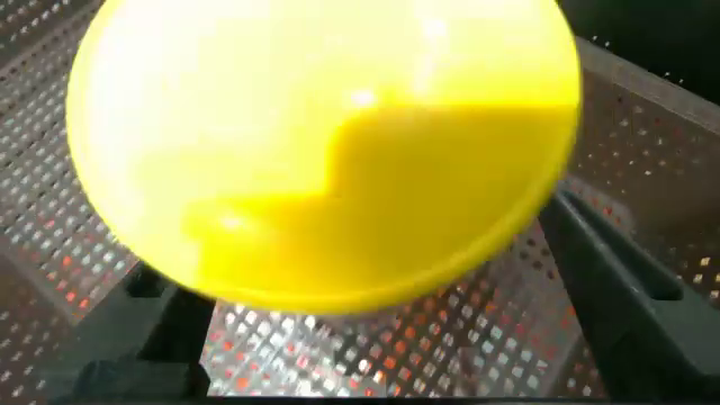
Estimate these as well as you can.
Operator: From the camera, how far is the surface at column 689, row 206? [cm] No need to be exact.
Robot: 23 cm
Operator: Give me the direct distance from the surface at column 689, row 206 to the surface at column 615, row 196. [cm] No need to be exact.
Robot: 4 cm
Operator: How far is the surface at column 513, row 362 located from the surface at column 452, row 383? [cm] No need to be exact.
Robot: 4 cm
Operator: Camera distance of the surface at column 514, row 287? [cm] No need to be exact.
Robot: 26 cm
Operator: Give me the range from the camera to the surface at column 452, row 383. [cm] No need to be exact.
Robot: 24 cm
